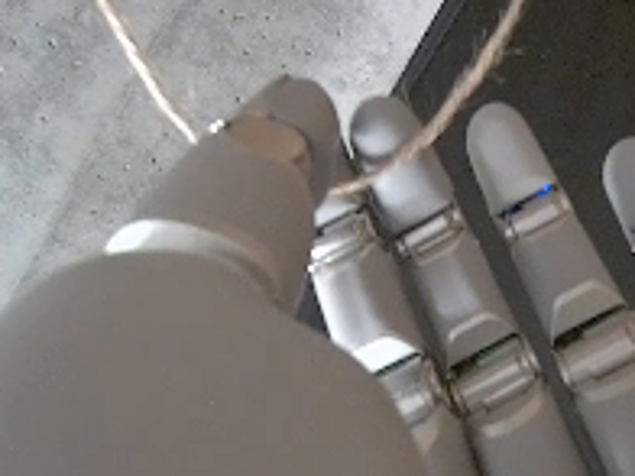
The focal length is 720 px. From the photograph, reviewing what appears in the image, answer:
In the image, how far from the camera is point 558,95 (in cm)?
61.7

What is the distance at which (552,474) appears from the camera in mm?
99

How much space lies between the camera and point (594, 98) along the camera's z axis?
1.902 feet

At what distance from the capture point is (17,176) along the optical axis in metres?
0.83

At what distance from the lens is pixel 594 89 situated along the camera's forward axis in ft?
1.91

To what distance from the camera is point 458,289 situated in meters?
0.13

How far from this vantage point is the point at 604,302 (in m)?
0.12

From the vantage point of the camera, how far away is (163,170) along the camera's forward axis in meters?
0.87

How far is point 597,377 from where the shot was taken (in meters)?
0.11
